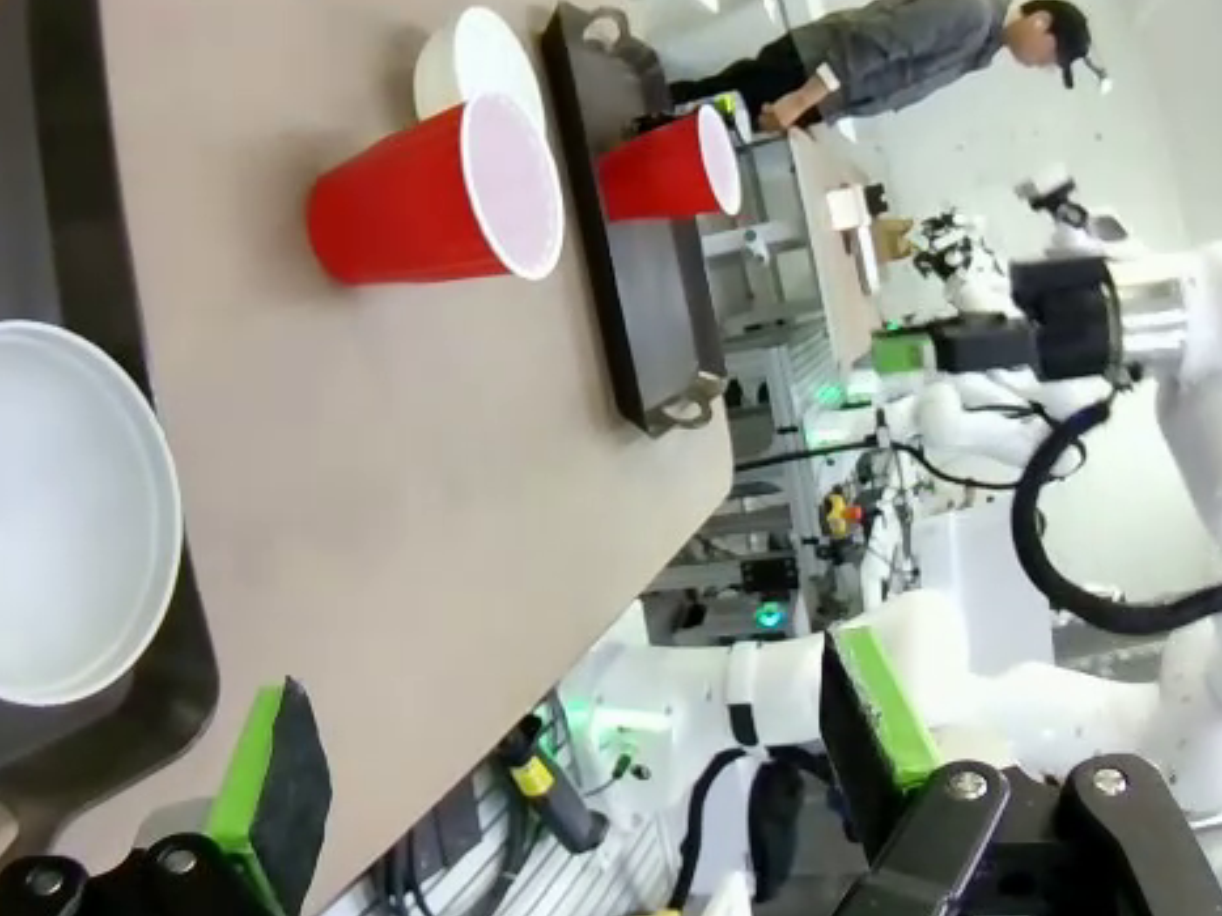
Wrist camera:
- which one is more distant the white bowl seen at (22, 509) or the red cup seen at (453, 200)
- The red cup.
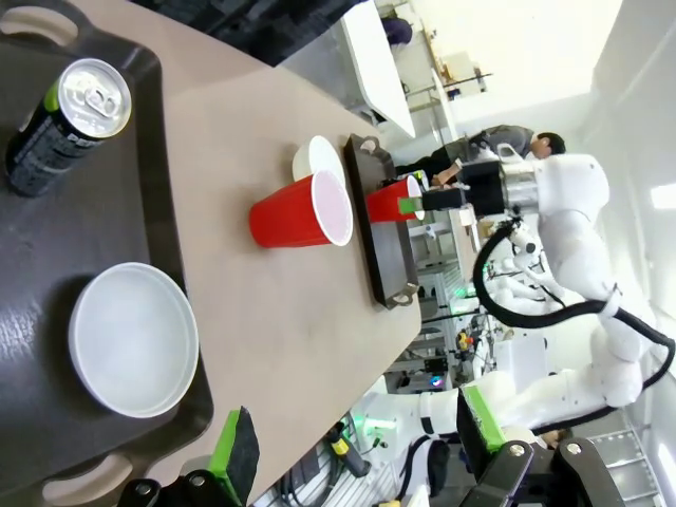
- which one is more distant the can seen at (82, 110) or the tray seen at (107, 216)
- The tray.
